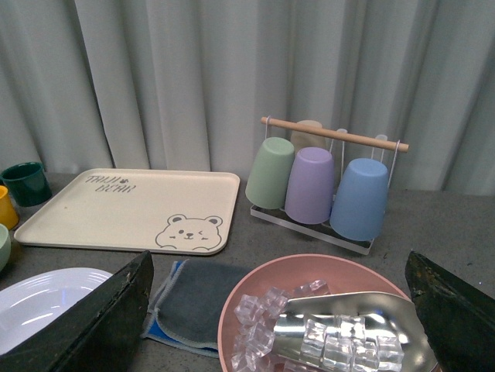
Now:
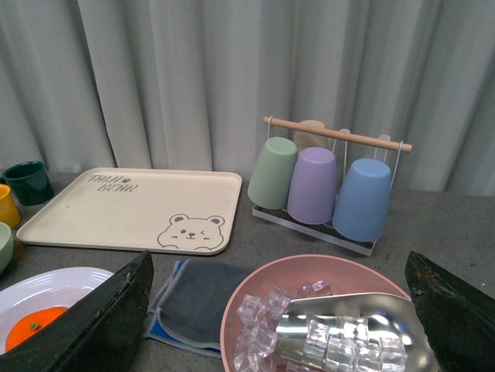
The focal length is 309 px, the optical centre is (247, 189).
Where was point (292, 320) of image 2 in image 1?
[290, 319]
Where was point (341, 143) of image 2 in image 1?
[338, 143]
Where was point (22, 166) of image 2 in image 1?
[19, 167]
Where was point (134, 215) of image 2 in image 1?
[132, 215]
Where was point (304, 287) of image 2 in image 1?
[301, 287]
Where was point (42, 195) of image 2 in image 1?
[39, 196]
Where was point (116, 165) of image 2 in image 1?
[114, 166]
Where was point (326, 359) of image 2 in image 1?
[323, 358]
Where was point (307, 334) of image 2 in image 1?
[304, 333]
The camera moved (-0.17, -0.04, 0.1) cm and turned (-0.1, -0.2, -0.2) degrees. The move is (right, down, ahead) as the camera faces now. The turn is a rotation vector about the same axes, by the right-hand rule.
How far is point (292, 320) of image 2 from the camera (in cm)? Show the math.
Same point in image 1: (290, 319)
Lens distortion: small
Without the rotation = (290, 319) rotated by (0.1, 0.2, 0.2) degrees = (291, 319)
Parallax in x = 291 - 292 = -1 px, too small to triangulate
Estimated depth ~ 30.9 cm
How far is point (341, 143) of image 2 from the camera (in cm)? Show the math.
Same point in image 1: (338, 143)
Lens distortion: small
Without the rotation = (338, 143) rotated by (0.1, 0.2, 0.2) degrees = (339, 143)
Parallax in x = 339 - 341 = -2 px, too small to triangulate
Estimated depth ~ 55.3 cm
